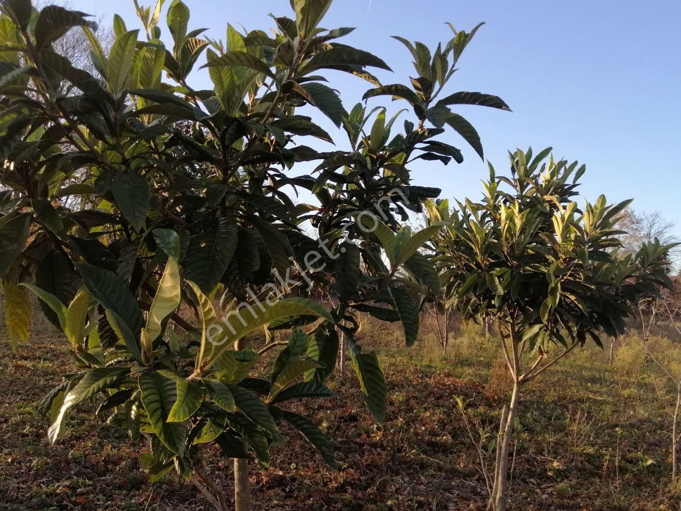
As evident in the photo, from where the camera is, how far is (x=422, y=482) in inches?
172

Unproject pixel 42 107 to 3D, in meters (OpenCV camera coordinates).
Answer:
(-0.72, -0.36, 1.16)

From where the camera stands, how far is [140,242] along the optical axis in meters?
1.32

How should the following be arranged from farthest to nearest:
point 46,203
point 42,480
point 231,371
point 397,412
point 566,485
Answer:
point 397,412 > point 566,485 > point 42,480 > point 46,203 > point 231,371

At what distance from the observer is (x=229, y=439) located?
4.07ft

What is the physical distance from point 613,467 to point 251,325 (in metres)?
5.45

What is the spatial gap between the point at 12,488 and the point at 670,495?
5566 mm

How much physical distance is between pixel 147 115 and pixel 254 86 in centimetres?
37

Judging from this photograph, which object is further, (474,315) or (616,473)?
(616,473)

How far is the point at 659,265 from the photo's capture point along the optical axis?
3886 millimetres

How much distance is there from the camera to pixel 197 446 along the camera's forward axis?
1319mm

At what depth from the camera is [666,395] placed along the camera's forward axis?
7.93 meters

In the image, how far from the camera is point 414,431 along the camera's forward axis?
535cm

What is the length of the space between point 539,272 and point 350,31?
2824mm

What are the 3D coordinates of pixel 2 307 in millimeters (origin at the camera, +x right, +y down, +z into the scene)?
(-7272, 1115, 10106)

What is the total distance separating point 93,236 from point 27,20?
80 cm

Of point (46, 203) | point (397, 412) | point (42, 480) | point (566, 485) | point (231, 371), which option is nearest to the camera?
point (231, 371)

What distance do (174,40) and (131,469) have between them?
361 centimetres

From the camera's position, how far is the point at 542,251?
3.65 m

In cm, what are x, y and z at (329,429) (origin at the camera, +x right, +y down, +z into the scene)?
(-12, 185, 515)

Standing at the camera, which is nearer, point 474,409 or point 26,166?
point 26,166

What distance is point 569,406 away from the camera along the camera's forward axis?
22.1 feet

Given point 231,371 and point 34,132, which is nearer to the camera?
point 231,371
